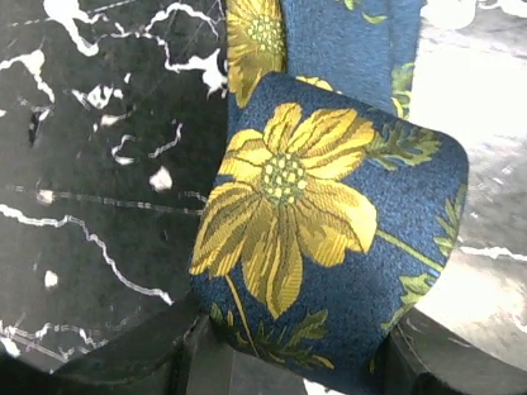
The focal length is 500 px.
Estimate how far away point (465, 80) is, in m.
0.151
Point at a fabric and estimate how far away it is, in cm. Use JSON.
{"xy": [335, 209], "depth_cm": 9.3}
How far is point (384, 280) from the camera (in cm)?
9.1
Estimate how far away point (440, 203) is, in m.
0.092
